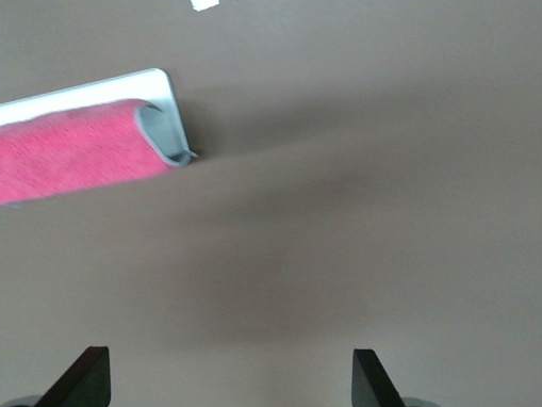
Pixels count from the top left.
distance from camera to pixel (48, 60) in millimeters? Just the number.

428

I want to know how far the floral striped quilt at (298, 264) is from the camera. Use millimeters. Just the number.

floral striped quilt not found

